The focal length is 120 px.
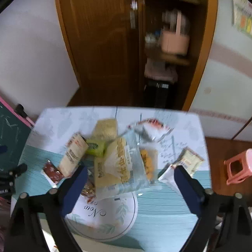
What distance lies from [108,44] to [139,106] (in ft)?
2.632

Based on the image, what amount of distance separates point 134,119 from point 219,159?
1069mm

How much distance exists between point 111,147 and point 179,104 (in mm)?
750

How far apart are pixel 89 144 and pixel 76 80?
4.851 ft

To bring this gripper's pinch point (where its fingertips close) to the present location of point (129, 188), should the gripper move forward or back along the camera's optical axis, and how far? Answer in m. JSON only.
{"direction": "forward", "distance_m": 0.092}

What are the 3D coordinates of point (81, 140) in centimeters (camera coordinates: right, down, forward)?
(-11.7, 3.6, 29.2)

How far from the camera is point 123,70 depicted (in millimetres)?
1320

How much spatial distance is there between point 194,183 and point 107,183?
20.4 cm

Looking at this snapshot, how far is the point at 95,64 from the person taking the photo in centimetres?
127.1

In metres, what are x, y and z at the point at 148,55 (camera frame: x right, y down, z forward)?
(0.134, -0.440, 0.639)

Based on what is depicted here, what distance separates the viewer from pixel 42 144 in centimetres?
35.1

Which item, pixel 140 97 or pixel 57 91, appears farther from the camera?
pixel 140 97

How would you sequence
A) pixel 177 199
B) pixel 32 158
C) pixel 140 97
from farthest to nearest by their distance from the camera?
pixel 140 97 → pixel 32 158 → pixel 177 199

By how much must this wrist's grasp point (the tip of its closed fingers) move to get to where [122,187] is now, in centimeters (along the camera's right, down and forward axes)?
(-1.4, 8.4, 9.8)

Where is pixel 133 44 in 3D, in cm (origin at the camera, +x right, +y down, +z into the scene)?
(6.9, -85.1, 101.5)

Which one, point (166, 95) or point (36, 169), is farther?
point (166, 95)

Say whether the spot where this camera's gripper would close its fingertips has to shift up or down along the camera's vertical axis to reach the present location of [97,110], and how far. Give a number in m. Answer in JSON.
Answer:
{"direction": "up", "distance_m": 0.101}

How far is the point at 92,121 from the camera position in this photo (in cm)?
38.9

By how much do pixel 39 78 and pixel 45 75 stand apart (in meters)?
0.084

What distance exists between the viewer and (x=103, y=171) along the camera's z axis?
24.9cm

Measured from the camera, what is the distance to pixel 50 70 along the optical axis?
941 millimetres

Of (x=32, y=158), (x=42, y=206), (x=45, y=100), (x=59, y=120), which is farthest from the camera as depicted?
(x=45, y=100)

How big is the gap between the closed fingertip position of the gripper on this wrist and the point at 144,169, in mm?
110

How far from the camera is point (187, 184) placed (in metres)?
0.074

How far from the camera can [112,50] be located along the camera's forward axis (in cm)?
110.3

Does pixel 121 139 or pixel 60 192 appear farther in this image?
pixel 121 139

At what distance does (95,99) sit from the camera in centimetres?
146.6
